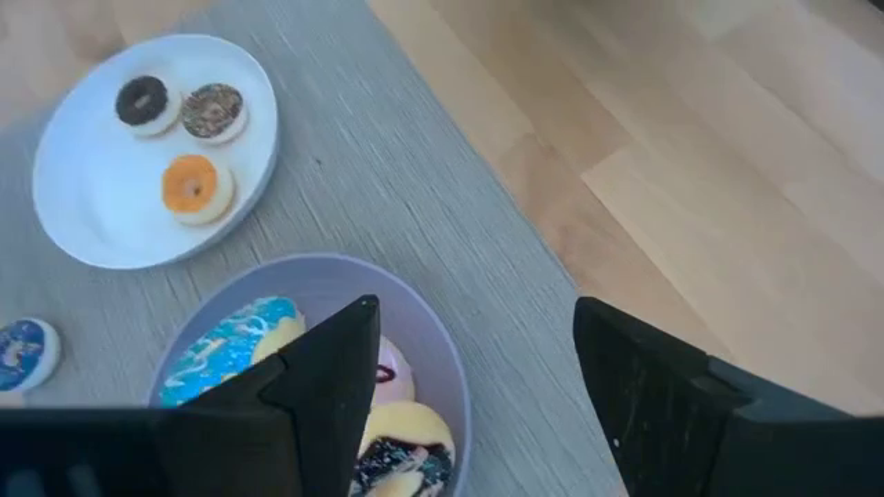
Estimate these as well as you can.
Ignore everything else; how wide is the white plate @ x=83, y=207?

About 0.197 m.

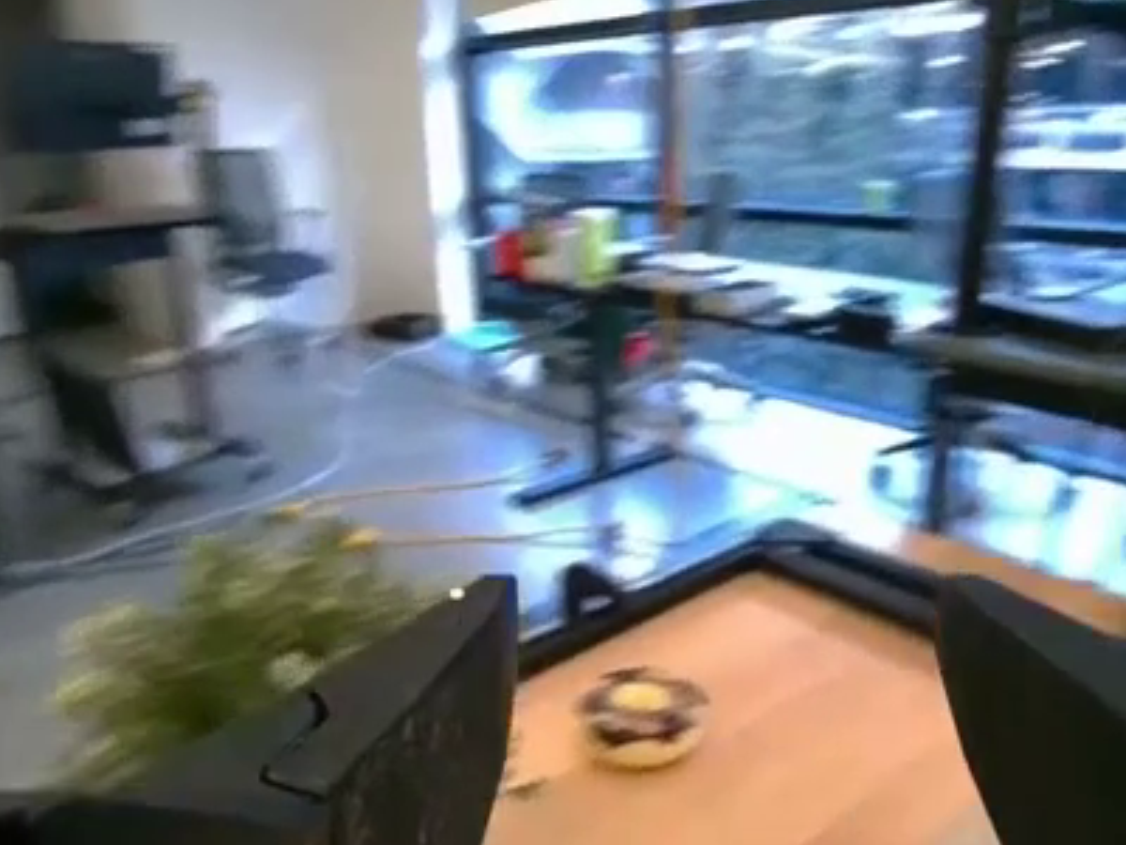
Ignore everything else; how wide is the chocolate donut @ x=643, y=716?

About 0.083 m.

